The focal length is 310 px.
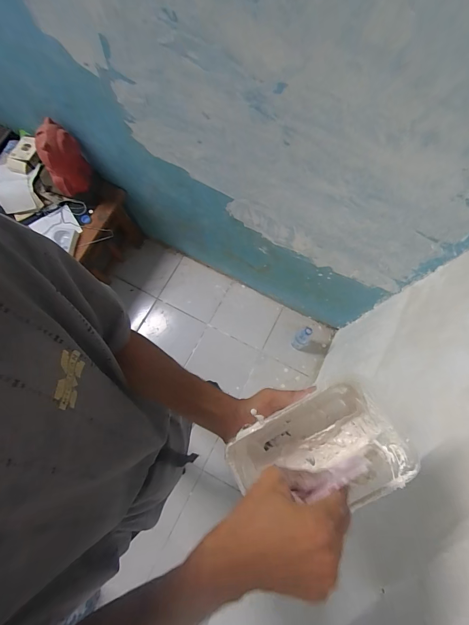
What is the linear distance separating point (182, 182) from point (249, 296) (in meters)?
0.687

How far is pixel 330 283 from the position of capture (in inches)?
43.27

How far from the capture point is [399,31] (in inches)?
16.15

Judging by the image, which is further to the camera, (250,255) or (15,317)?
(250,255)

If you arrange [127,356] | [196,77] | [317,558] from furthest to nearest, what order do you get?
1. [196,77]
2. [127,356]
3. [317,558]

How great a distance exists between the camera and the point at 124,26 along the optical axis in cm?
57.8

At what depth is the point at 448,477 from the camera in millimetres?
423

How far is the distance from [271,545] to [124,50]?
84.2 centimetres

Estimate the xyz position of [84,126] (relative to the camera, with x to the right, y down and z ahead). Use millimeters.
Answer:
(-455, -561, 925)

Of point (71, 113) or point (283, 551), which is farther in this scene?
point (71, 113)

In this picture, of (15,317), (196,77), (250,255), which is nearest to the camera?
(15,317)

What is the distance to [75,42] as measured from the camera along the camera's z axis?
0.655 metres

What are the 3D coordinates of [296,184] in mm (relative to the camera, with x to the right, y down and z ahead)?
(154, -318, 761)

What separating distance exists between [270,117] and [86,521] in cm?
72.0

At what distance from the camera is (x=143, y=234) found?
4.593ft

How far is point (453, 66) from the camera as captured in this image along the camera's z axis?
0.411 meters

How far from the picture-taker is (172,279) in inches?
59.53

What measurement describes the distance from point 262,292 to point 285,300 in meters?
0.124

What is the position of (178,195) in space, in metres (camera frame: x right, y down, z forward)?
(-0.190, -0.395, 1.034)

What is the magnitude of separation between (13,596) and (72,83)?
1.002 meters

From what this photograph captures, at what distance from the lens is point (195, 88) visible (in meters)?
0.625

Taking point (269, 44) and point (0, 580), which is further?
point (269, 44)

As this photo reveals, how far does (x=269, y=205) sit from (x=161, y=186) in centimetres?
39.0
